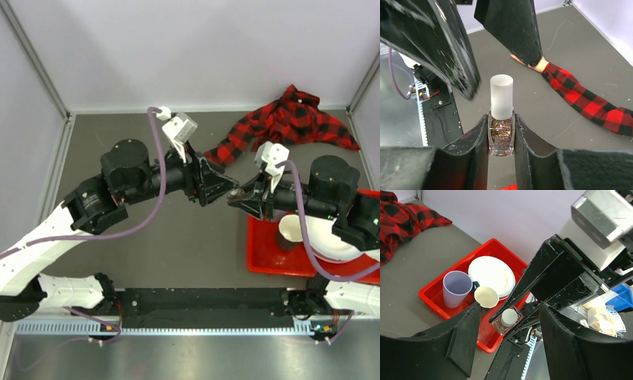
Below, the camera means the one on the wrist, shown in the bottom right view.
Which one is less deep in the scene, the white plate at 493,274 or the red tray at 435,297?
(a) the red tray
(b) the white plate
=> (a)
Can you tell how far the cream cup at 485,297 is from the camera?
(a) 42 inches
(b) 88 inches
(c) 20 inches
=> (c)
Give me the range from the camera to the point at 563,258.
(a) 6 inches
(b) 12 inches
=> (a)
Which of the point at 464,356 and the lilac cup at 457,287 is the camera farther from?
(a) the point at 464,356
(b) the lilac cup at 457,287
=> (b)
Give me the range from the camera to the point at 501,225.
(a) 18 inches
(b) 28 inches
=> (b)
Could you estimate how far the point at 542,231 is from the camera?
(a) 12 inches
(b) 26 inches
(c) 18 inches
(d) 38 inches
=> (b)
Taking depth into account, what's the distance between the red tray at 435,297 and the cream cup at 485,297?
(a) 3 inches
(b) 7 inches
=> (b)
